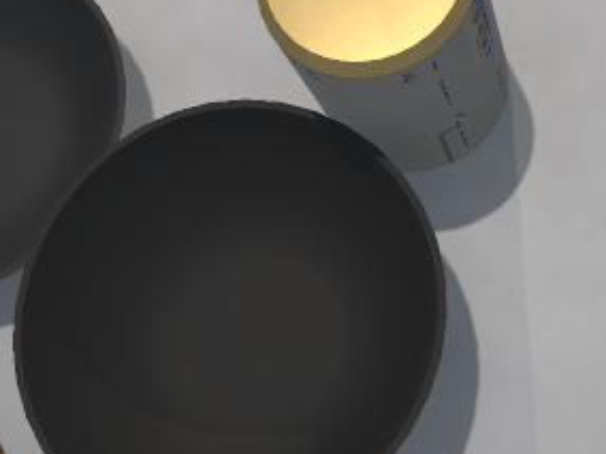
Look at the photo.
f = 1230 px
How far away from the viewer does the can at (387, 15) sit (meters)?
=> Its depth is about 0.386 m.
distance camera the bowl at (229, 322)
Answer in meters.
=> Its depth is about 0.486 m.
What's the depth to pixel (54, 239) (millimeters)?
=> 461 mm.
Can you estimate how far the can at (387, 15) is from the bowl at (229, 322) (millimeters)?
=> Approximately 154 mm.
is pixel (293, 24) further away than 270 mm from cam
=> Yes.
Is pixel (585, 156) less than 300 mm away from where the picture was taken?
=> No.
